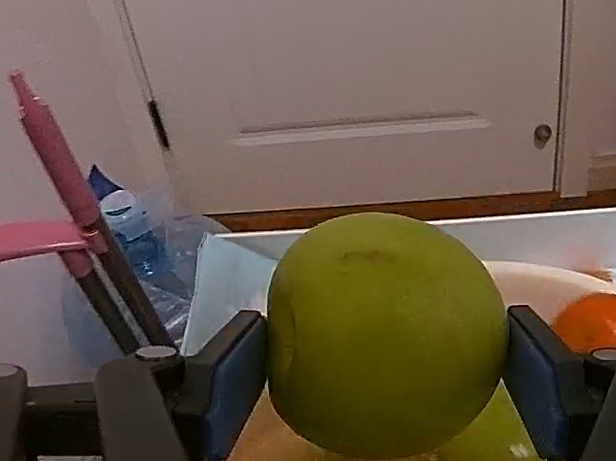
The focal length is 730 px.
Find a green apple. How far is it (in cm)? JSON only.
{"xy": [387, 327], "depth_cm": 12.7}
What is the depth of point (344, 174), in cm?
144.3
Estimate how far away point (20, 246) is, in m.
0.44
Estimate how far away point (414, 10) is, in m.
1.21
